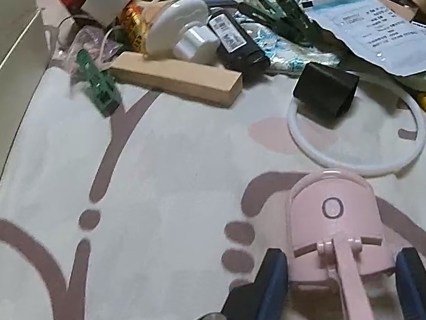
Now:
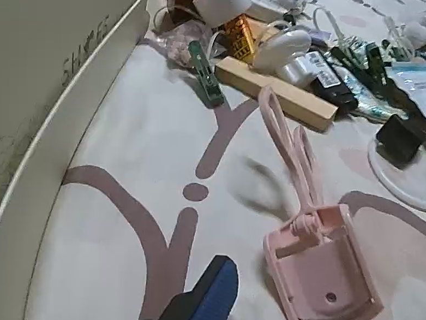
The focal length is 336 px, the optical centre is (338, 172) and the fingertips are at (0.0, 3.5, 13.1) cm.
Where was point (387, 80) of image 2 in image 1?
[309, 22]
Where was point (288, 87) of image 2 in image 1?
[185, 65]
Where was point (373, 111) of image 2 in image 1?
[292, 64]
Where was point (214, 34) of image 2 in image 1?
[107, 33]
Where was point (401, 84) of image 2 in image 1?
[325, 24]
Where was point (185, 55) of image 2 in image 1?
[78, 67]
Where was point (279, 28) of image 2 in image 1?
[166, 2]
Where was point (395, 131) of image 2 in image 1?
[315, 82]
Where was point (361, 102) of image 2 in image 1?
[276, 58]
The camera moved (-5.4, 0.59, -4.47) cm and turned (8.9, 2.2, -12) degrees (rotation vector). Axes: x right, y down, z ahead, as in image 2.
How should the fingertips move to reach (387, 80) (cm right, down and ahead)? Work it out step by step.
Match in image 1: (309, 22)
Lens distortion: significant, but it mostly cancels in the depth
Without the rotation = (309, 22) rotated by (-8.9, -2.2, 12) degrees = (323, 77)
Disparity in x = 323 - 387 = -64 px
Pixels from centre = 323 - 338 = -15 px
Depth = (focal length × move right - pixels from centre × move ahead) / disparity = (336 × (-5.4) - (-15) × (-4.47)) / (-64) = (-1814.4 - 67.05) / (-64) = -1881.45 / (-64) = 29.4 cm
Right of the camera ≈ 4.4 cm
Down from the camera ≈ -8.4 cm
Offset = (right, down, depth) - fingertips = (4.4, -8.4, 29.4) - (0.0, 3.5, 13.1) = (4.4, -11.9, 16.3) cm
Between the fingers? no
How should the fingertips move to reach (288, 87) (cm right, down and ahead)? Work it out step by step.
Match in image 1: (185, 65)
Lens distortion: too large to triangulate
Depth by eye ≈ 23.5 cm
Right of the camera ≈ -3.6 cm
Down from the camera ≈ -6.2 cm
Offset = (right, down, depth) - fingertips = (-3.6, -6.2, 23.5) - (0.0, 3.5, 13.1) = (-3.6, -9.7, 10.4) cm
Between the fingers? no
